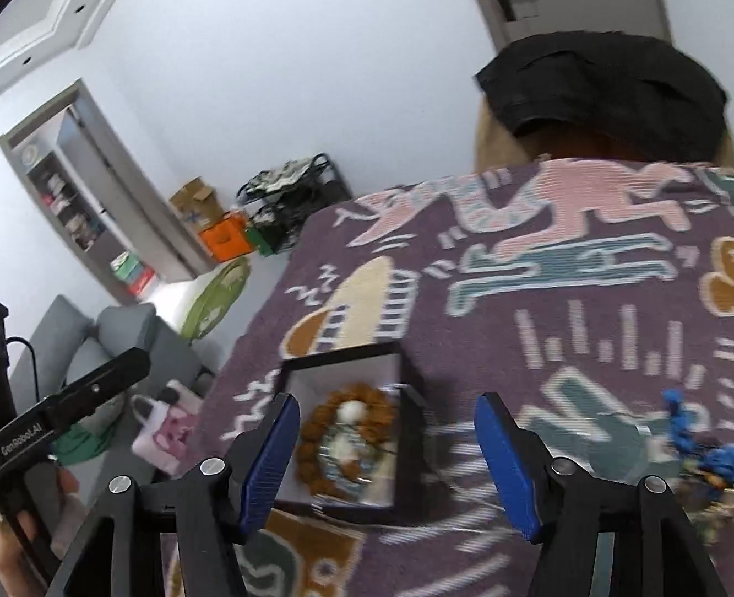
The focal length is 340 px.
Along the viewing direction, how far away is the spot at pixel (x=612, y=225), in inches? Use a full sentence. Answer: The estimated depth of the spot at pixel (x=612, y=225) from the camera is 11.1 in.
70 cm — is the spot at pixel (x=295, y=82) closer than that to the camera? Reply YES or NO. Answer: NO
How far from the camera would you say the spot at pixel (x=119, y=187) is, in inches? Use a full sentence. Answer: The estimated depth of the spot at pixel (x=119, y=187) from the camera is 81.2 in.
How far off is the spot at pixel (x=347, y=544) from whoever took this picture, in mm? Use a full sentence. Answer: The estimated depth of the spot at pixel (x=347, y=544) from the camera is 193 mm.
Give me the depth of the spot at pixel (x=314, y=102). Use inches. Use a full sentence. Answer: The range from the camera to the spot at pixel (x=314, y=102) is 61.6 in.
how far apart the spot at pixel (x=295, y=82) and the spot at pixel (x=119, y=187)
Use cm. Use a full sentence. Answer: In the real scene, the spot at pixel (x=295, y=82) and the spot at pixel (x=119, y=187) are separated by 170.2 cm, point to point.
